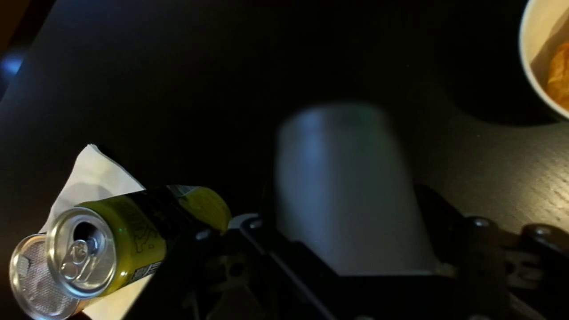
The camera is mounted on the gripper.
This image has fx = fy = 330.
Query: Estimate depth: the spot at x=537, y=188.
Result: About 24.8 centimetres from the camera.
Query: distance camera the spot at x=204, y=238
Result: 11.0 centimetres from the camera.
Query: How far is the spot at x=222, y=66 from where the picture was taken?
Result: Roughly 32.0 centimetres.
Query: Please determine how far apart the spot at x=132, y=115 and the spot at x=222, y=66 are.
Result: Straight line: 11.7 centimetres.
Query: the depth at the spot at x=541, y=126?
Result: The camera is 24.6 centimetres from the spot at x=541, y=126.
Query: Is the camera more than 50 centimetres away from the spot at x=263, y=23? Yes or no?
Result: no
